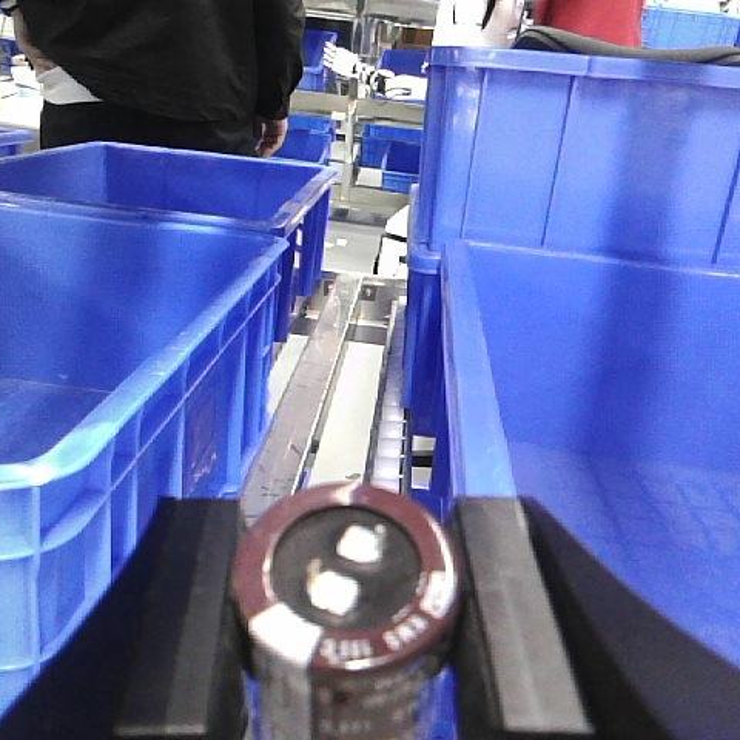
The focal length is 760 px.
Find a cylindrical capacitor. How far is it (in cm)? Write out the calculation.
Pixel: (343, 574)
Endpoints: (241, 612), (455, 612)
Size in pixels = 455 - 241 = 214 px
Physical size ≈ 2.4 cm
Distance = focal length * physical size / size in pixels = 760 * 2.4 / 214 = 8.5 cm
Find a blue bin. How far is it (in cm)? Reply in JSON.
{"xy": [62, 369], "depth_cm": 66.2}
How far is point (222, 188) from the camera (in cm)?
100.8
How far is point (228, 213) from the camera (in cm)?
101.7
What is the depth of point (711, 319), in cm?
57.4
